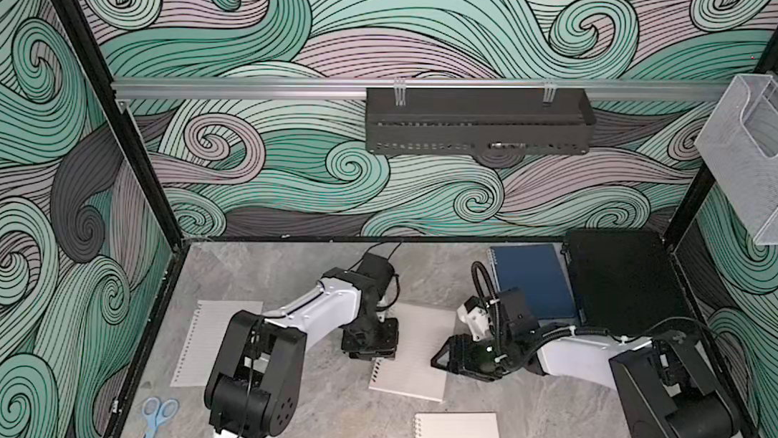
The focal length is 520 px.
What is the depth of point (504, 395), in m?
0.977
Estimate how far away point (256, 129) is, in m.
1.060
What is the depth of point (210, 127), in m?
1.059
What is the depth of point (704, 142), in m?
1.001
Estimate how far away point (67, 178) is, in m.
0.881
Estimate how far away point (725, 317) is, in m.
1.079
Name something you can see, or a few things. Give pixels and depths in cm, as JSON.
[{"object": "blue handled scissors", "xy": [157, 411], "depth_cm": 94.4}]
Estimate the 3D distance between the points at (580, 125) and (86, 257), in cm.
92.8
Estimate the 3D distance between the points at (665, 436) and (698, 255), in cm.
80.2
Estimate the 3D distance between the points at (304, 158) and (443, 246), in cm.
37.4
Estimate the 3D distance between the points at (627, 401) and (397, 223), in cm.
77.4
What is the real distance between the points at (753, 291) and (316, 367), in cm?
85.7
